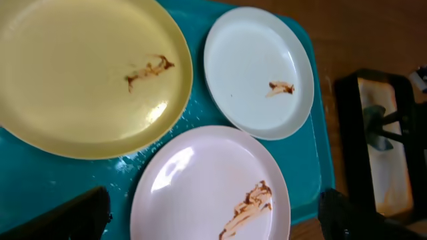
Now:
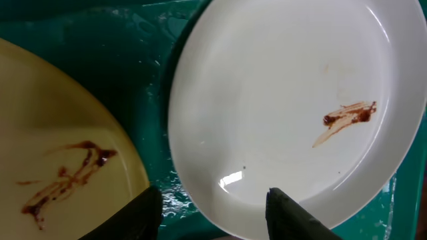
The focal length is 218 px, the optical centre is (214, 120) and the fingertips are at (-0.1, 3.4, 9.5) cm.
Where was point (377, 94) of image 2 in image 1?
[293, 82]
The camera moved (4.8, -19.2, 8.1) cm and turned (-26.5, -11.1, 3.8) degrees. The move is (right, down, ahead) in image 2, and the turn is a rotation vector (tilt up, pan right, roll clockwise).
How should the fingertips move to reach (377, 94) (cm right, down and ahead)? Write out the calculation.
In image 1: (293, 82)
Lens distortion: small
With the camera's turn undone = (293, 82) rotated by (26.5, 11.1, -3.8) degrees = (366, -63)
Shift in y = -63 − 94 = -157 px
Pixels from centre = -63 − 120 = -183 px
Depth = (focal length × move down − pixels from centre × move ahead) / shift = (218 × (-19.2) − (-183) × 8.1) / (-157) = (-4185.6 − (-1482.3)) / (-157) = -2703.3 / (-157) = 17.2 cm
Right of the camera ≈ 13.0 cm
Down from the camera ≈ -2.1 cm
From the fingertips = (right, down, depth) − fingertips = (13.0, -2.1, 17.2) − (-0.1, 3.4, 9.5) = (13.1, -5.5, 7.7) cm
Between the fingers? no
